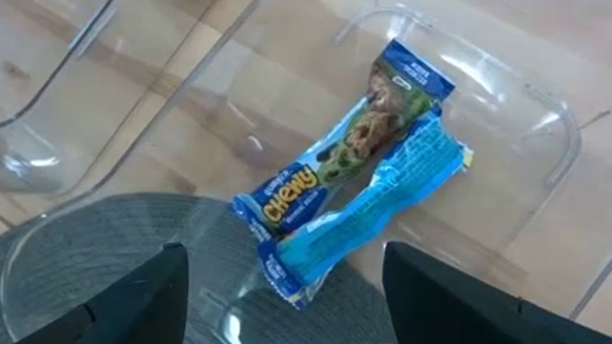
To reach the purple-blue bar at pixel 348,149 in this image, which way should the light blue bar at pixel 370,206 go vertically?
up
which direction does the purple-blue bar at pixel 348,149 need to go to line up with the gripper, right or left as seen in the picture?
left
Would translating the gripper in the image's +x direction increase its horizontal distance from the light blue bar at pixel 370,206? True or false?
false
